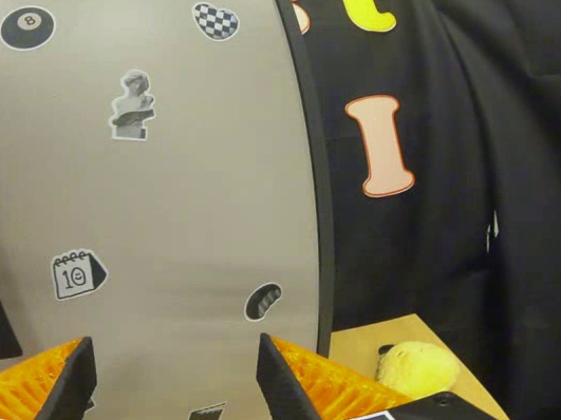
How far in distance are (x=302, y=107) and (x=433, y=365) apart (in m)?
0.582

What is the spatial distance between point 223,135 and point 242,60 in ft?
0.282

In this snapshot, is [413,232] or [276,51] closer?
[276,51]

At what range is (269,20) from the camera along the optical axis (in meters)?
0.301

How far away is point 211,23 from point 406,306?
1.021m

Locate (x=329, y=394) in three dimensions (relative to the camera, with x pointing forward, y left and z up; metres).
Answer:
(0.101, -0.022, -0.070)

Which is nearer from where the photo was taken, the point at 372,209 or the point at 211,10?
the point at 211,10

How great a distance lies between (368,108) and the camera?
89.9 centimetres

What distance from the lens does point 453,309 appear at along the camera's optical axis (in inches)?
37.71

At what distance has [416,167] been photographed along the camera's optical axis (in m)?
0.936

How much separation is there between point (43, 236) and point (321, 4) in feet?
3.398

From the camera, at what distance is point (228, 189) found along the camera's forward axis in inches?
11.54

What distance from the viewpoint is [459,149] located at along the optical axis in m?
0.904

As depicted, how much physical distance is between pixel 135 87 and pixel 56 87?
0.202ft

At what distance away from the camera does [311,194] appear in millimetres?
358

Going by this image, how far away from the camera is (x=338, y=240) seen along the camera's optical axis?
0.903 metres

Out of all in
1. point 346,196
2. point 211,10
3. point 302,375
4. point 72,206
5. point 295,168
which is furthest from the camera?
point 346,196

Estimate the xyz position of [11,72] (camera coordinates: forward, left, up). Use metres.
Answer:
(0.159, 0.176, 0.112)

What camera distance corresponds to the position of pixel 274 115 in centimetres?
31.5

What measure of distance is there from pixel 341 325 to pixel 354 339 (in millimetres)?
117

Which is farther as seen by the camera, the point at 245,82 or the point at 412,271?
the point at 412,271

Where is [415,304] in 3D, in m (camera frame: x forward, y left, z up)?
(0.996, -0.453, -0.330)

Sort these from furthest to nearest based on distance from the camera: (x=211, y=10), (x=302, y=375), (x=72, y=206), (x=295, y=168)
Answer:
(x=295, y=168) > (x=211, y=10) > (x=72, y=206) > (x=302, y=375)
